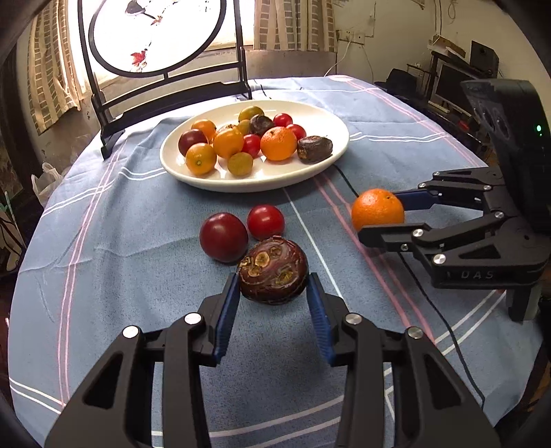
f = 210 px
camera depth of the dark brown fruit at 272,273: 10.8 cm.
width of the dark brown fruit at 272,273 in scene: 3.8 cm.
